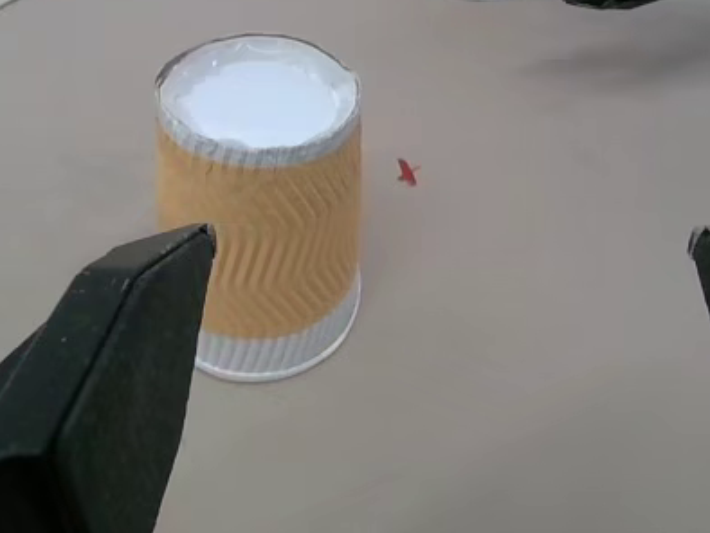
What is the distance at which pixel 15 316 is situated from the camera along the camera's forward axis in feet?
0.74

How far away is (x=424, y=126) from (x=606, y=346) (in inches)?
4.79

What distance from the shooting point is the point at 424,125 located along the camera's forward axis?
30.3 cm

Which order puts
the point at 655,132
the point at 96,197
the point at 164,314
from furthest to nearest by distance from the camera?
the point at 655,132, the point at 96,197, the point at 164,314

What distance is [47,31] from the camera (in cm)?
32.5

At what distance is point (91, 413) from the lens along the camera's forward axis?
0.07 m

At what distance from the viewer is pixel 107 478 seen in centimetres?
6.9

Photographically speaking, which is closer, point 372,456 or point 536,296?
point 372,456

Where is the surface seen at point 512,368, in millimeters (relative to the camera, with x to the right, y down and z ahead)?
(50, 32, 228)

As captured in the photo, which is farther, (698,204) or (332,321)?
(698,204)

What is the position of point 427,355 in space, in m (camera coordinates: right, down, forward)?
(0.023, 0.028, 0.229)

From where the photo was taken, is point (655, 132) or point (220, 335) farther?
point (655, 132)

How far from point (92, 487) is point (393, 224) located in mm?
204

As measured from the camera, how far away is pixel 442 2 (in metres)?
0.37

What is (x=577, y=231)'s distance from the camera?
0.27m

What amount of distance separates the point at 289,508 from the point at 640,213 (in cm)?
17.7

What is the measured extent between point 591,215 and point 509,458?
0.11 metres

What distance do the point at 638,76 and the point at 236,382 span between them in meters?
0.25

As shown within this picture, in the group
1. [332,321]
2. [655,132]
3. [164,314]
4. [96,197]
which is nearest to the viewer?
[164,314]

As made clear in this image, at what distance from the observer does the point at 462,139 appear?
299 mm

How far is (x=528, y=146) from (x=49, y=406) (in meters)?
0.26

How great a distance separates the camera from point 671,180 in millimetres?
292

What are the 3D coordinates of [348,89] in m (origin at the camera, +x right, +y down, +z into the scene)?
(-0.001, -0.047, 0.184)
